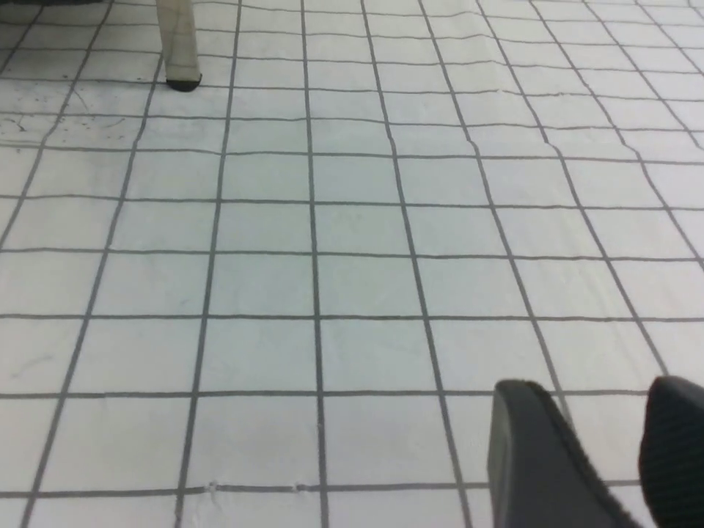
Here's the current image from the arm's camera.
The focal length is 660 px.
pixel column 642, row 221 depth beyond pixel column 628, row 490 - 126 mm
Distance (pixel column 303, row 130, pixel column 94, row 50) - 174 mm
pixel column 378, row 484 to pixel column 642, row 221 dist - 229 mm
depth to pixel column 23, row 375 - 262 mm
